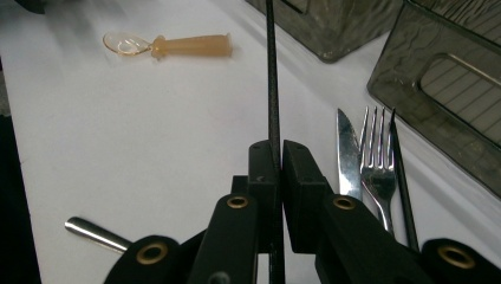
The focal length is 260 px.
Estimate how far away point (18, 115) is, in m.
0.236
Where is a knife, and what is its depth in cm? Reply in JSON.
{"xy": [349, 150], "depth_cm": 18.2}
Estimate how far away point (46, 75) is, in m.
0.263
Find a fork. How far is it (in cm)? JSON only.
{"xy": [378, 176], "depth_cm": 17.1}
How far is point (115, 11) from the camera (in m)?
0.314
